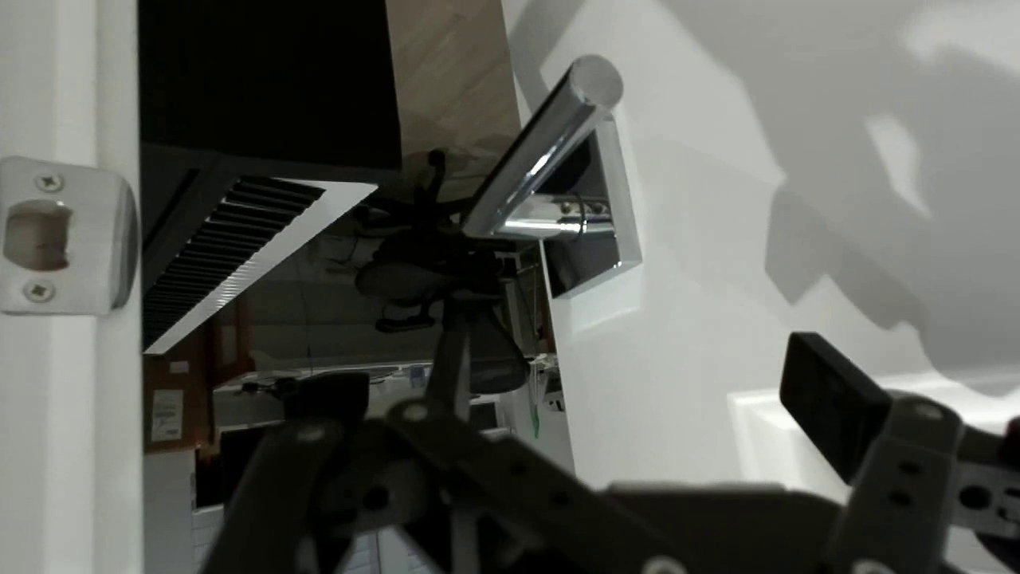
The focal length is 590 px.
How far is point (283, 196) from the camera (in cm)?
73.0
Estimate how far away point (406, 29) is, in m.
2.00
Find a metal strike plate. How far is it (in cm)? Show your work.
Location: (68, 214)
Endpoints: (68, 165), (68, 313)
Span in pixels = 313 - 165 = 148 px
Physical span ~ 5.7 cm
Depth = focal length * physical span / span in pixels = 590 * 5.7 / 148 = 22.7 cm
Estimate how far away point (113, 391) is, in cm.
21.9
